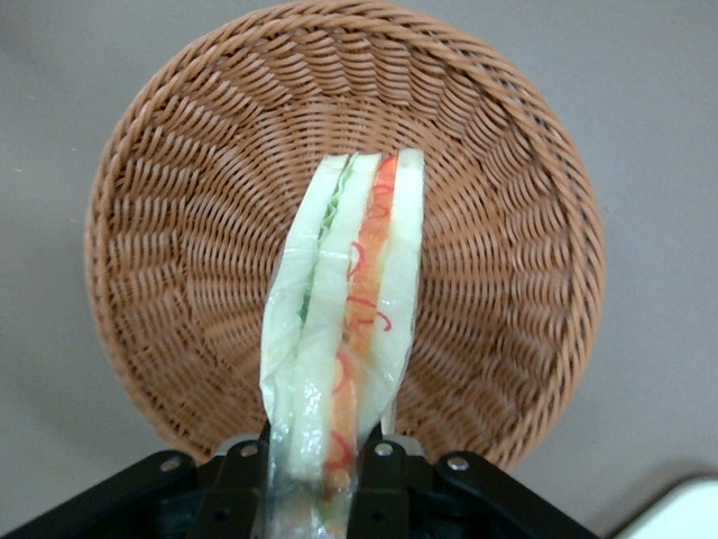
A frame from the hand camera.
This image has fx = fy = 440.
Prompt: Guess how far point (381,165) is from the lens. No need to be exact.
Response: 202 millimeters

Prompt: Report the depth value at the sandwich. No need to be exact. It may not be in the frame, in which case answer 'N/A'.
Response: 140 millimeters

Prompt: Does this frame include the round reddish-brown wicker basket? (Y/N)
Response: Y

